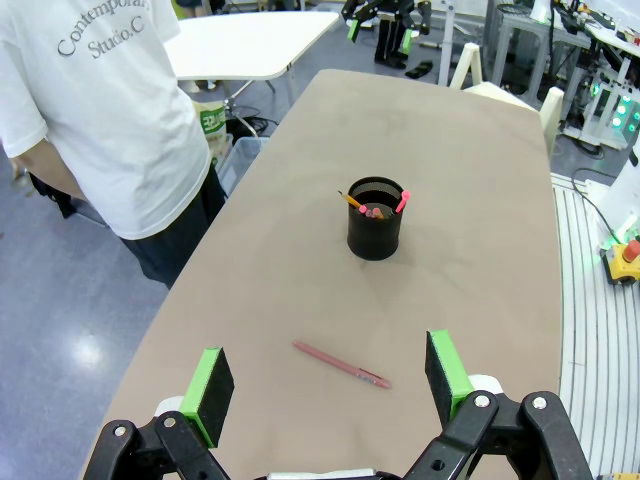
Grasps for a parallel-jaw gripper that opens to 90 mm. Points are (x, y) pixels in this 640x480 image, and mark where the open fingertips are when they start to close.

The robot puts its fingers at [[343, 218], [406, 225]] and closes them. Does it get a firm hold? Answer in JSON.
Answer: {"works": true}

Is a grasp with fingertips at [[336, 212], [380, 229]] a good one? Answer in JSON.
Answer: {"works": false, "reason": "finger_hits_object"}

